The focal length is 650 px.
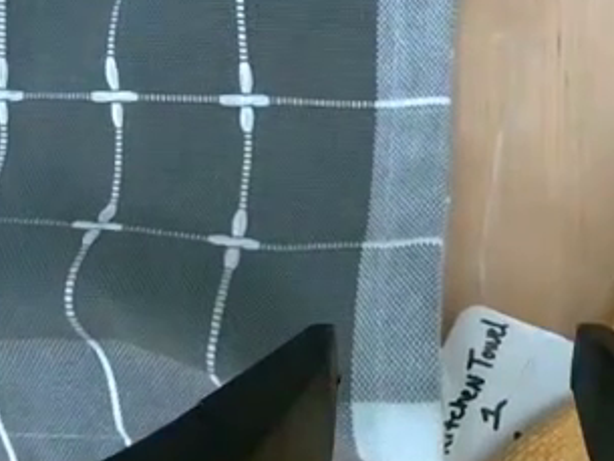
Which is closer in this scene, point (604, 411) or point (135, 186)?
point (604, 411)

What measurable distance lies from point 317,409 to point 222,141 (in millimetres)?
82

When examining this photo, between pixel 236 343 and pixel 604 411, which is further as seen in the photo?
pixel 236 343

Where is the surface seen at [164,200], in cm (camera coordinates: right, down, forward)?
(-3.3, -0.7, 15.6)

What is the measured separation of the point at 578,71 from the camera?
0.15 m

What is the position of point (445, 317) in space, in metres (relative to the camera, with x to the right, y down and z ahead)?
(0.034, 0.021, 0.156)

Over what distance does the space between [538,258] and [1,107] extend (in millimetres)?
134

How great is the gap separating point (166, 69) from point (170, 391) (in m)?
0.07

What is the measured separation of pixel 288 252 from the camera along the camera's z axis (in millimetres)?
146

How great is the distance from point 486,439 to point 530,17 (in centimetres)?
10.2

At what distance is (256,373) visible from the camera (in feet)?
0.28

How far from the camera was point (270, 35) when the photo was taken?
149 millimetres

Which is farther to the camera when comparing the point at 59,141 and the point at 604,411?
the point at 59,141

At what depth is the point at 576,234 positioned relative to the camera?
0.15 metres

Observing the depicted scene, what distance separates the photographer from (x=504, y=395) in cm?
15.3

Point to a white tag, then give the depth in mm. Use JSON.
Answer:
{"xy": [492, 387], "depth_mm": 154}

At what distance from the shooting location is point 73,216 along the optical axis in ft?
0.52

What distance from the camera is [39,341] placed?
0.15 meters
